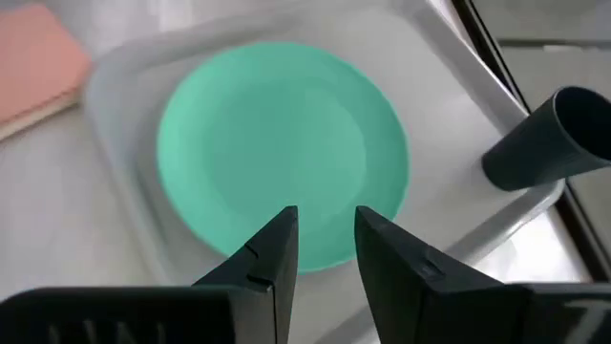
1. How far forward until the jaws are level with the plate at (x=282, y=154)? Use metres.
About 0.200 m.
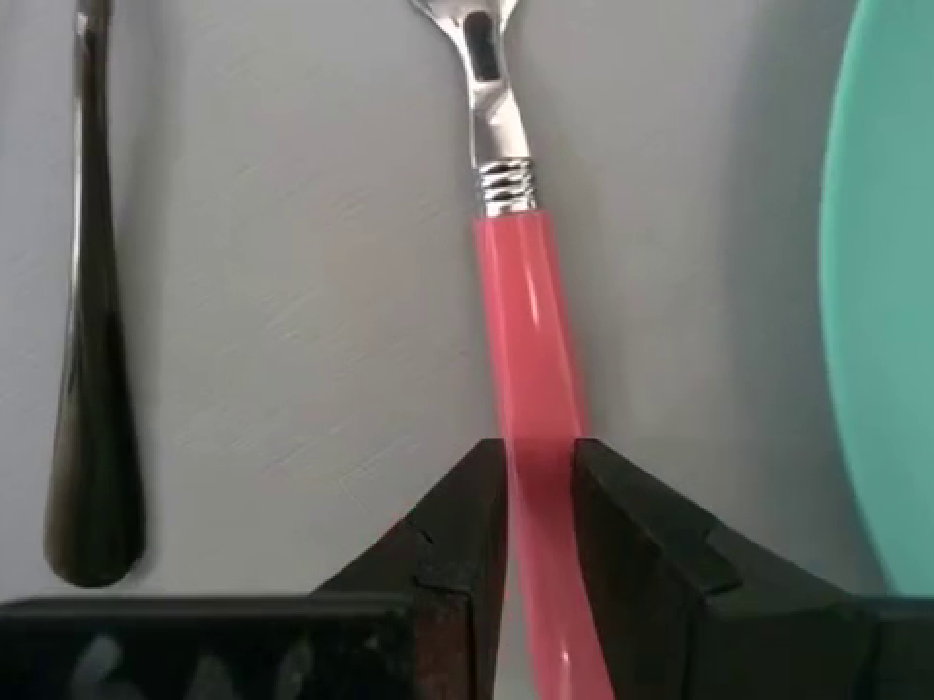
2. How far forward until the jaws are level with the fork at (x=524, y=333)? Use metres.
About 0.013 m.
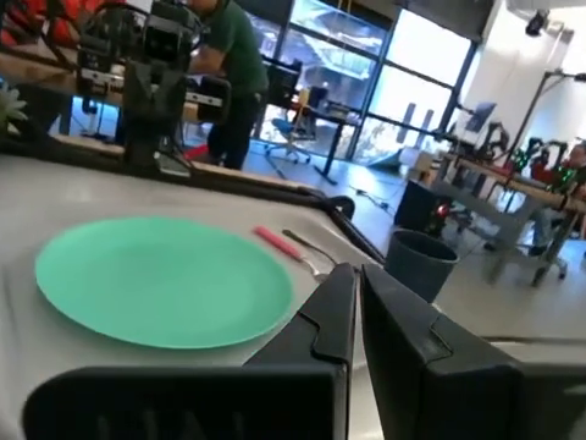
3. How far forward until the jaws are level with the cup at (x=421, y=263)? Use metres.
About 0.278 m.
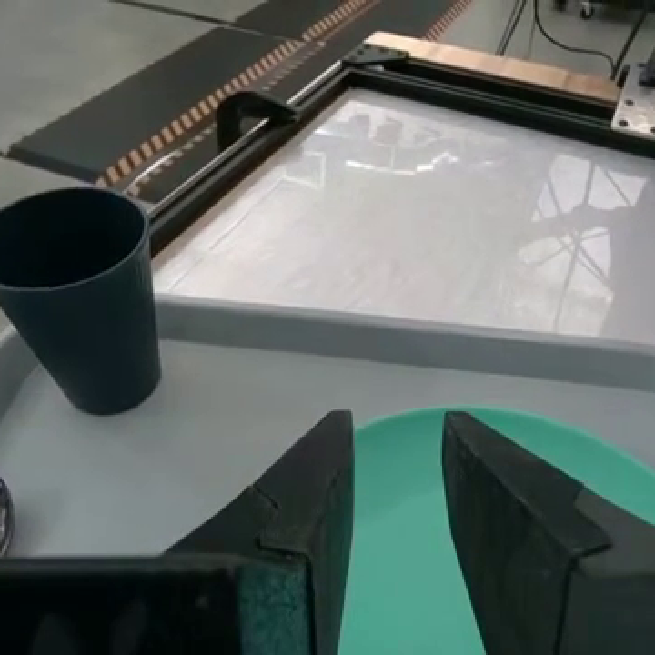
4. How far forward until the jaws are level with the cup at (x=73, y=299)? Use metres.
About 0.166 m.
